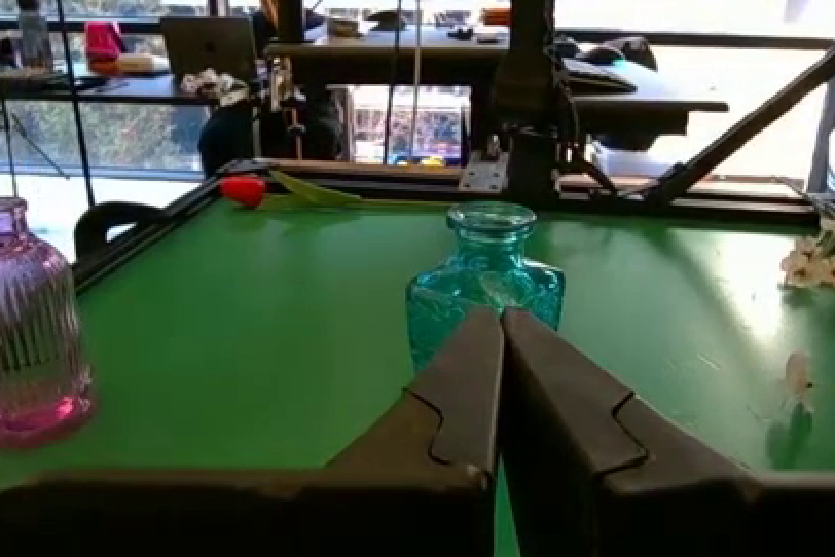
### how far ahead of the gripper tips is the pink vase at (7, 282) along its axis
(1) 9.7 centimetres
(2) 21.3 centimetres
2

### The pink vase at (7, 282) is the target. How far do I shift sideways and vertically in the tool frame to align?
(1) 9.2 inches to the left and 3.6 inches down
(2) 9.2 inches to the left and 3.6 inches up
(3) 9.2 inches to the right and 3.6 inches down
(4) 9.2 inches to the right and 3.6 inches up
1

